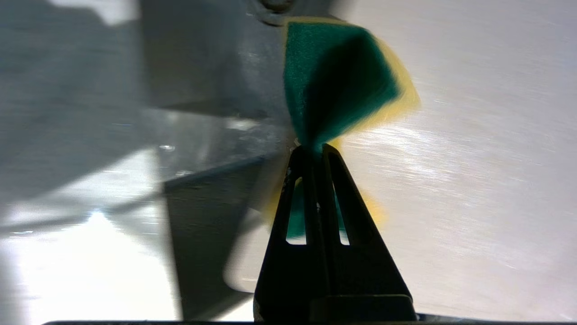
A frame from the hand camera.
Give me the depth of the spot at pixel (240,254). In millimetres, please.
323 millimetres
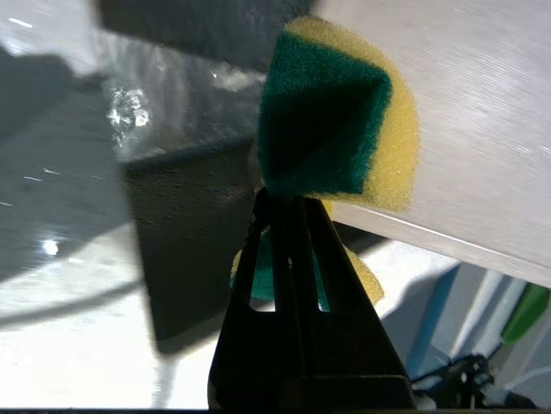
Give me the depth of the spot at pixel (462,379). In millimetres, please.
619 millimetres
